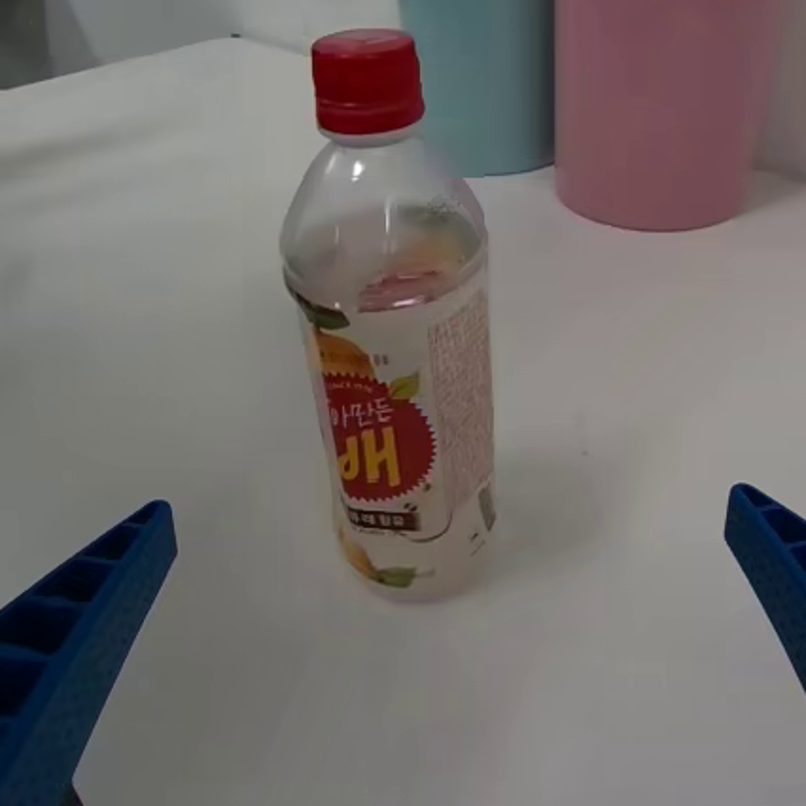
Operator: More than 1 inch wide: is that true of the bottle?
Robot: yes
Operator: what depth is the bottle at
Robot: 8.8 inches
